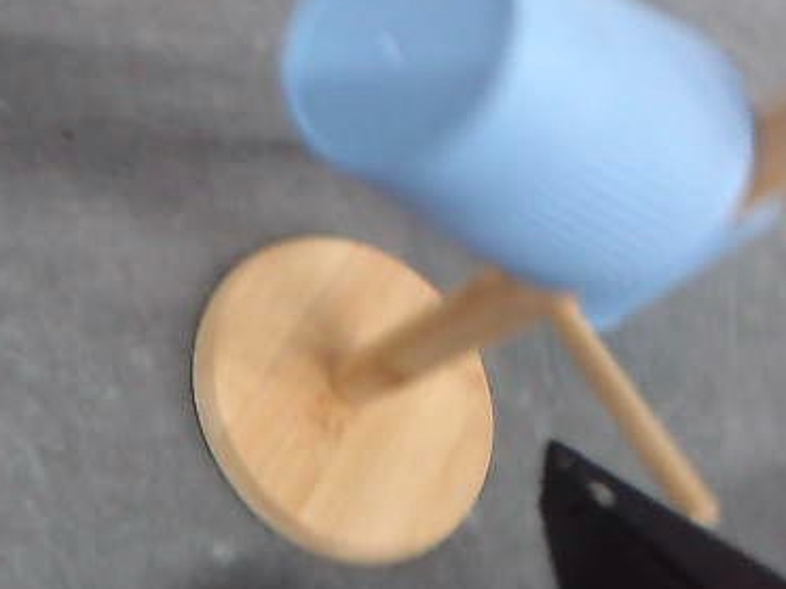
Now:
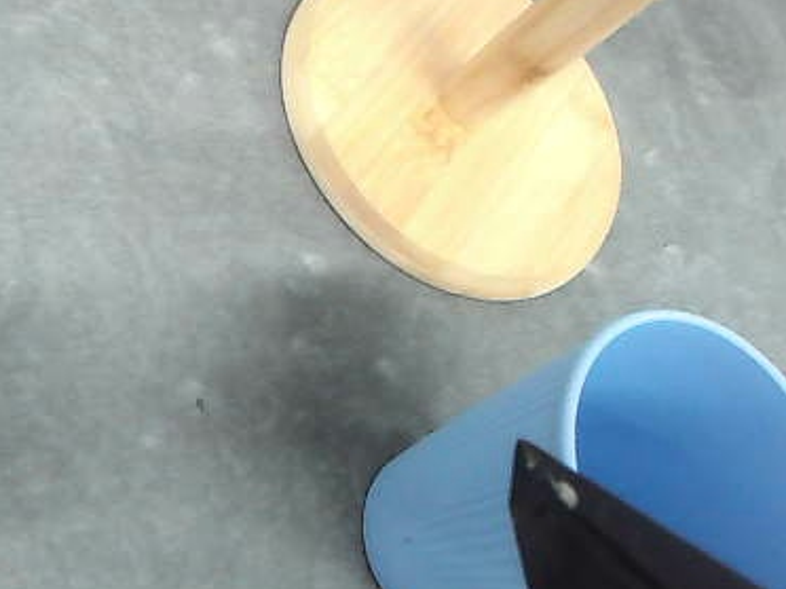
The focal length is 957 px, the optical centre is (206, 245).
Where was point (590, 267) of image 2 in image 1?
[469, 517]
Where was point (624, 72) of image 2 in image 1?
hidden
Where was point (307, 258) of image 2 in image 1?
[217, 549]
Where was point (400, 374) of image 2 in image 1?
out of view
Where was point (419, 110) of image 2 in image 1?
[312, 397]
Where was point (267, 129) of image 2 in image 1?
[180, 429]
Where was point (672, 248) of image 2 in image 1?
hidden
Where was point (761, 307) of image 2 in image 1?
hidden
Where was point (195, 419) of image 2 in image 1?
out of view
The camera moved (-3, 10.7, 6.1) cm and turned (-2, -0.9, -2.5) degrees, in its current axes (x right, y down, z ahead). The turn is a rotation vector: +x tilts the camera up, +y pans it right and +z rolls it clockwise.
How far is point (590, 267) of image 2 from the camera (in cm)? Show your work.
Match in image 1: (469, 517)
Lens distortion: small
Without the rotation = (469, 517) rotated by (2, 0.9, 2.5) degrees = (471, 494)
Parallax in y = 494 - 267 = 227 px
Pixels from centre = 494 - 245 = 249 px
Depth = (focal length * move down - pixels from centre * move ahead) / parallax = (957 * 10.7 - 249 * 6.1) / 227 = (10239.9 - 1518.9) / 227 = 8721 / 227 = 38.4 cm
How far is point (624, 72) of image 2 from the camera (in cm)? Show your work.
Match in image 1: hidden, so can't triangulate
Depth: about 44.3 cm
